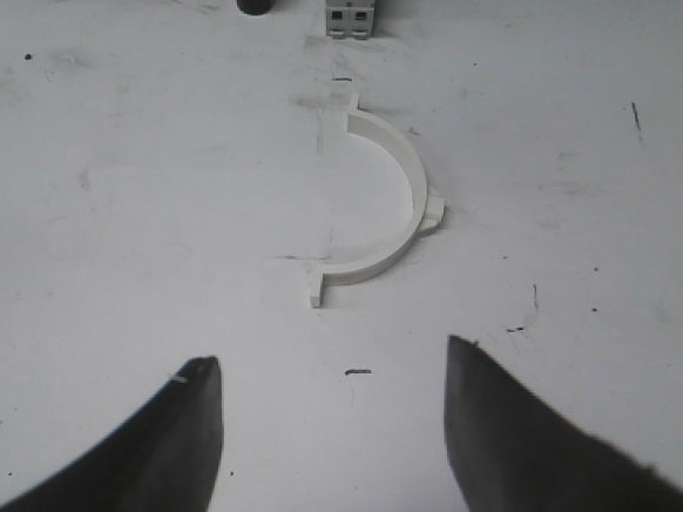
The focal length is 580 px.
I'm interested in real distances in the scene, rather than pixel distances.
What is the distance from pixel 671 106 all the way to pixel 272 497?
1.231 ft

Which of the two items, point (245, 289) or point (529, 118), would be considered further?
point (529, 118)

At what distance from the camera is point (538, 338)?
0.35m

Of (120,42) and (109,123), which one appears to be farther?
(120,42)

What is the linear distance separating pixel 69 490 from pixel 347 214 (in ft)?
1.04

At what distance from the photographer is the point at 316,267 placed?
1.138ft

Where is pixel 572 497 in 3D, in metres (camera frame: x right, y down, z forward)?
(0.026, 0.027, 0.068)

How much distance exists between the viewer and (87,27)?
17.13 inches

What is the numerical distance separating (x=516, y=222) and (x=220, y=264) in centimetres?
19.3

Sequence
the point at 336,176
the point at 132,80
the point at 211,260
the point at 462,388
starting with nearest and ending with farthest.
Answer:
1. the point at 462,388
2. the point at 211,260
3. the point at 336,176
4. the point at 132,80

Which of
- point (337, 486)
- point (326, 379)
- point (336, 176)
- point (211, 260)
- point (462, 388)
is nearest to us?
point (462, 388)

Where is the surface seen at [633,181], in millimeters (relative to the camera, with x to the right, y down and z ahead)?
(195, -50, 394)

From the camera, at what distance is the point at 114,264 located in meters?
0.36

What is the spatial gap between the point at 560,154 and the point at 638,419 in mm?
175

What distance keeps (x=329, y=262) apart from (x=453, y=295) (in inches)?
3.14

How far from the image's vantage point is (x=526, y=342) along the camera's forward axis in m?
0.35

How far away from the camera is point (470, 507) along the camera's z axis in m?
0.10

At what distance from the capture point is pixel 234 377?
1.099 ft

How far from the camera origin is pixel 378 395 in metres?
0.33

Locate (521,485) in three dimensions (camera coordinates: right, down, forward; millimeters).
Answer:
(24, 31, 79)

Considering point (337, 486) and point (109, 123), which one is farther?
point (109, 123)

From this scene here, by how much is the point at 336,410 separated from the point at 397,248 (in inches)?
4.01

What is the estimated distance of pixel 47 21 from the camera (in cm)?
43.6
